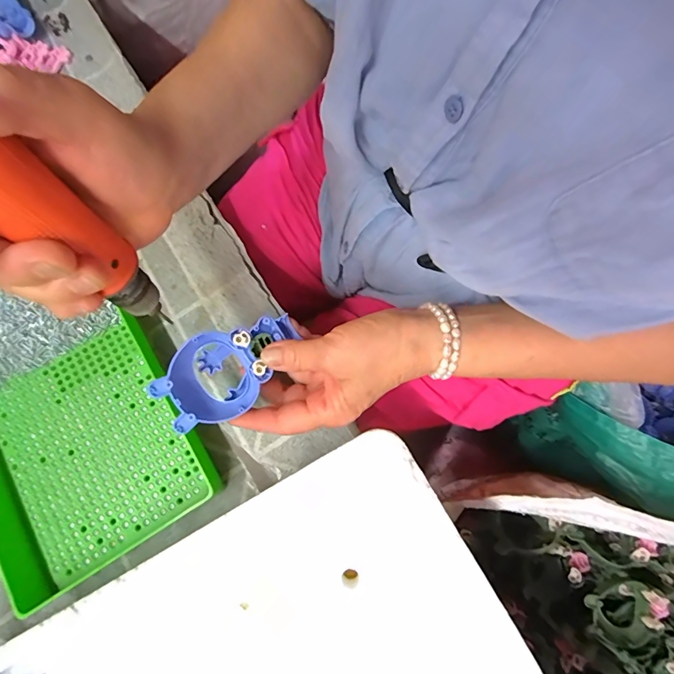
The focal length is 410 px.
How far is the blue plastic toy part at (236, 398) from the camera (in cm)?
29.2
